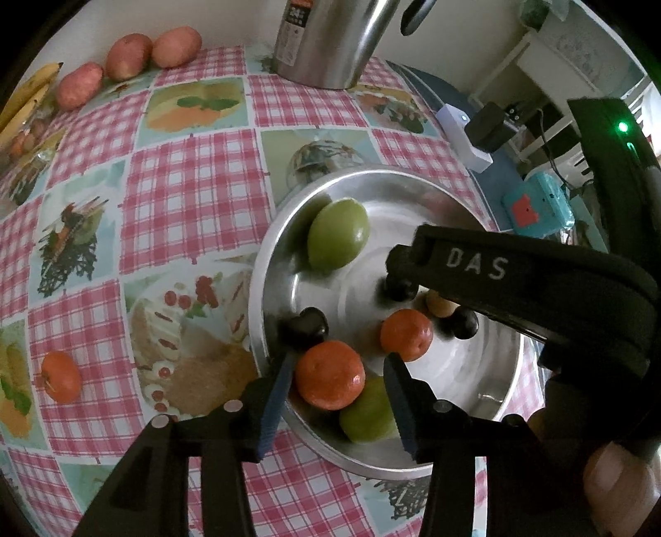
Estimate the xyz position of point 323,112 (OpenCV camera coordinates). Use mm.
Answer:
(-12, -194, 226)

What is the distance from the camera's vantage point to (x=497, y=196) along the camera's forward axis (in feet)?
0.964

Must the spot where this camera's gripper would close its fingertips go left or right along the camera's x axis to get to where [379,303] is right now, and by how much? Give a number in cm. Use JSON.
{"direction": "right", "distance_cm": 3.4}

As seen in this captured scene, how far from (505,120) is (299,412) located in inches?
14.41

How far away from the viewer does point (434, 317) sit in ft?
0.658

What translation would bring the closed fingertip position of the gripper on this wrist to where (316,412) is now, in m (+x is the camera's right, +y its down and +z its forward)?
(-0.011, 0.037, 0.008)

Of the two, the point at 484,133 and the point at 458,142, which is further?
the point at 458,142

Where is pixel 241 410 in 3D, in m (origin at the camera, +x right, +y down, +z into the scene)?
(-0.030, 0.039, 0.072)

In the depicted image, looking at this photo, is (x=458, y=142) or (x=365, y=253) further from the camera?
(x=458, y=142)

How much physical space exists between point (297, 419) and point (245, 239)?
123 mm

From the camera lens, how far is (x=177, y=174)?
0.163 meters

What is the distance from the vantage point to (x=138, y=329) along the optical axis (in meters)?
0.130

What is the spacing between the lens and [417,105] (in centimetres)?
29.5

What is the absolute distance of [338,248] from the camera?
0.157m

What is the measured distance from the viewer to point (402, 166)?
0.780ft

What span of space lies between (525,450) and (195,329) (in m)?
0.177

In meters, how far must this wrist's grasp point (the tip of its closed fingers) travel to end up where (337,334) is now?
0.042

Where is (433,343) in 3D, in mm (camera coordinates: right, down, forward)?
(81, 43, 195)

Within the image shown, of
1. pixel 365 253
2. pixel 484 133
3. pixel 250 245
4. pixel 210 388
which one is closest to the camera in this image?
pixel 210 388

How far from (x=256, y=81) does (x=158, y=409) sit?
34.3cm

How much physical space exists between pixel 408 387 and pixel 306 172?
18.4 centimetres

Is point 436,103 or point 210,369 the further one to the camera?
point 436,103

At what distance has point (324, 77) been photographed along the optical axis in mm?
230

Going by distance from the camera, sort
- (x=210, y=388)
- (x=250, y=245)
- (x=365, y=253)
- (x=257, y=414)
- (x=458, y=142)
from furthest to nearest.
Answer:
1. (x=458, y=142)
2. (x=365, y=253)
3. (x=250, y=245)
4. (x=210, y=388)
5. (x=257, y=414)

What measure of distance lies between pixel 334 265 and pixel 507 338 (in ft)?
0.581

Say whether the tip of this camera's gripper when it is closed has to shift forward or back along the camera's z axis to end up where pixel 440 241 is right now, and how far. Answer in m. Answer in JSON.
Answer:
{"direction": "back", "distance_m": 0.058}

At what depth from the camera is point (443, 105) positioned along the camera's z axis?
31.2 cm
